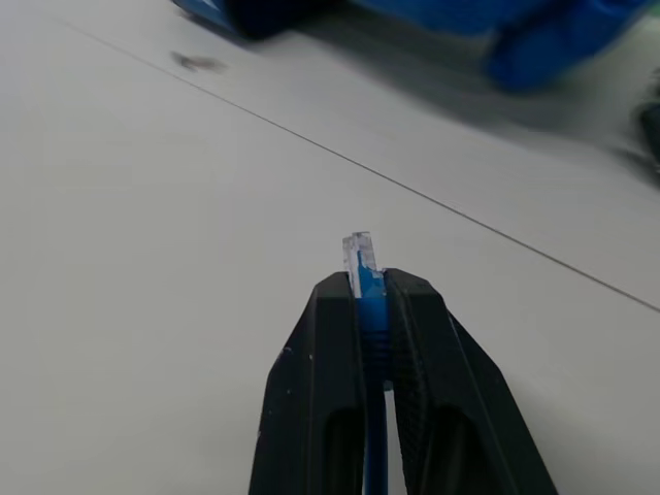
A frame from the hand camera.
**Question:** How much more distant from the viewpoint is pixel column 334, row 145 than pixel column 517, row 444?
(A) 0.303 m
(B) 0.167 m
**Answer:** B

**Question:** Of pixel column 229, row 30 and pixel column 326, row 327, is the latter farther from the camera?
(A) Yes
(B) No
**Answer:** B

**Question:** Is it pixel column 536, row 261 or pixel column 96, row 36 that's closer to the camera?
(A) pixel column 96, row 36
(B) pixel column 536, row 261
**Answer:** B

